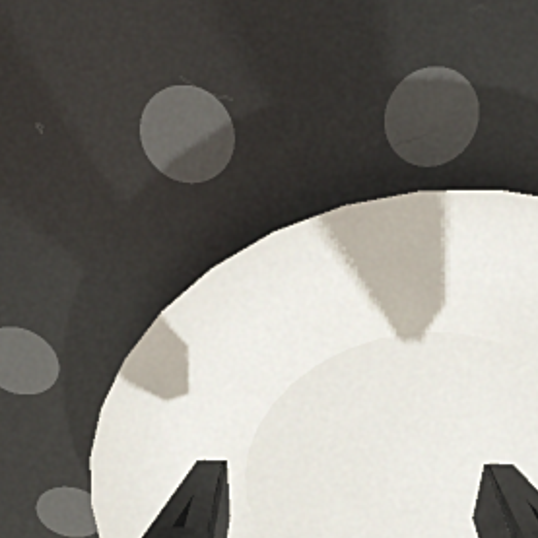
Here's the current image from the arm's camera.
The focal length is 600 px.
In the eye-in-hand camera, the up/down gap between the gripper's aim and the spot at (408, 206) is five centimetres up.
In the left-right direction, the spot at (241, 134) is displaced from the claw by two centimetres to the left.
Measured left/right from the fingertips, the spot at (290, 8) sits one centimetre to the left.
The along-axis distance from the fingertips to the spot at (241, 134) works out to three centimetres.
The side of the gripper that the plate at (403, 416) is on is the right.
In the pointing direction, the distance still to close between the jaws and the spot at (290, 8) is three centimetres.
